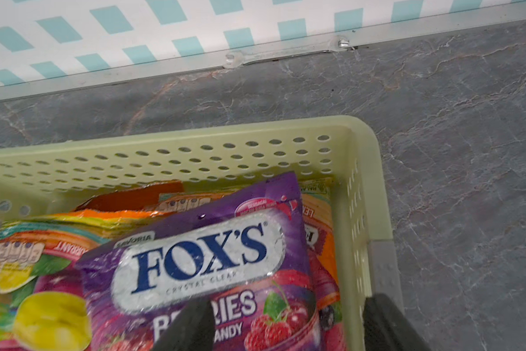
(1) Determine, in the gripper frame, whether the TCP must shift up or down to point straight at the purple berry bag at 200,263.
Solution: down
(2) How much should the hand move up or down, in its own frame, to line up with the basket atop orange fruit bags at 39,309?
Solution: down 2.9in
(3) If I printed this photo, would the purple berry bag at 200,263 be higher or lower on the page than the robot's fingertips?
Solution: higher
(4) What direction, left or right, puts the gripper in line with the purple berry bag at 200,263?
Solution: left
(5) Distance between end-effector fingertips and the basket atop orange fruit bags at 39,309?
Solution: 7.0in
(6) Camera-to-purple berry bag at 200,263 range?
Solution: 6.6in
